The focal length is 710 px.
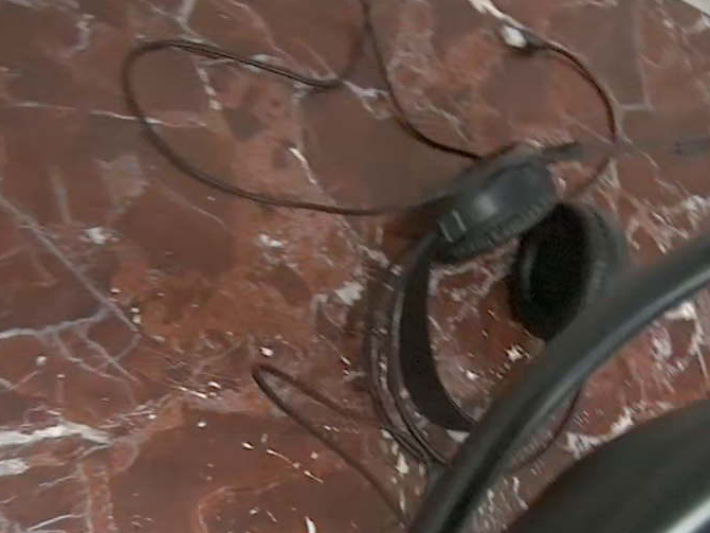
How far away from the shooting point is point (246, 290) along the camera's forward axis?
1.584 feet

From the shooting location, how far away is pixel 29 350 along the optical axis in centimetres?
40.8

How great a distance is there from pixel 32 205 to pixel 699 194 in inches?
25.43

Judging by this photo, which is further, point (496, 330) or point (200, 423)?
point (496, 330)

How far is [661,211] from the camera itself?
2.376ft

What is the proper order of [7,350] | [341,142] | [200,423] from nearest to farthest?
[7,350] → [200,423] → [341,142]

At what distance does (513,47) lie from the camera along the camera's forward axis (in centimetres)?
67.1

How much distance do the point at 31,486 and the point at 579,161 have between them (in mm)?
526

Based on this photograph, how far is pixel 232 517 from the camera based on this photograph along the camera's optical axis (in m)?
0.436

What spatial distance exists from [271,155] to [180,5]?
0.108 meters

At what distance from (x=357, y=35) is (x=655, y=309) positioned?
53.5 cm

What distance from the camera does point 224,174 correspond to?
1.635 ft

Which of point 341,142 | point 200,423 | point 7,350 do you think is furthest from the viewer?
point 341,142

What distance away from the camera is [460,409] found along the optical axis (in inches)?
21.41

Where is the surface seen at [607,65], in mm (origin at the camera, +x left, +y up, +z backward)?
(-250, 178, -733)

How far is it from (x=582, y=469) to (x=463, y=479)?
16mm

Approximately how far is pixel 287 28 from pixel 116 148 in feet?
0.530

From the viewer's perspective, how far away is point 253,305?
482mm

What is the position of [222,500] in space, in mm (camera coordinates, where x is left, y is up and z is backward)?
(83, -140, -436)

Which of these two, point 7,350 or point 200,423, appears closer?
point 7,350

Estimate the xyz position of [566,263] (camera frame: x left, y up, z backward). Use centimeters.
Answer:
(-16.1, -0.1, -54.4)

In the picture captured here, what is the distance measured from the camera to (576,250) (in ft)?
1.746

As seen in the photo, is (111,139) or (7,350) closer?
(7,350)
